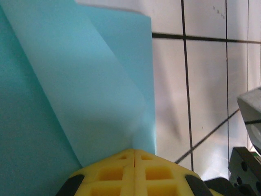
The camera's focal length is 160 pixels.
| dist point (x=120, y=20) to the paper at (x=61, y=101) | 5.2 centimeters |
| the paper at (x=61, y=101) distance from lens | 6.5 centimeters |
| point (x=120, y=20) depth | 8.5 centimeters |
